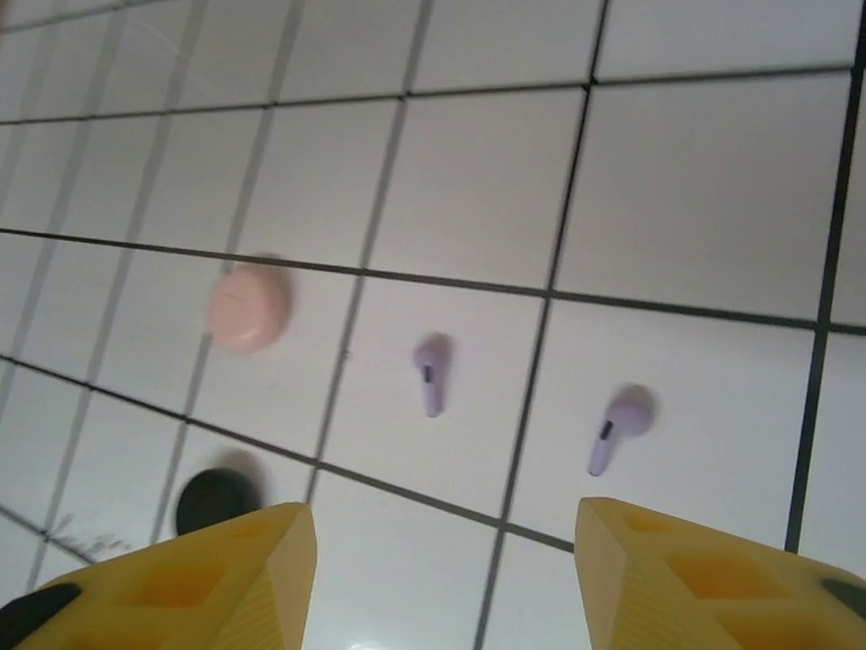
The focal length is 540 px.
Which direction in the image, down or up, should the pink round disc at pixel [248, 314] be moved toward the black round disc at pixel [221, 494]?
down

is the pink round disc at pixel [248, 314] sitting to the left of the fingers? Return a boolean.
true

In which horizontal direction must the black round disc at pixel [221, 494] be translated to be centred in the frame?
right

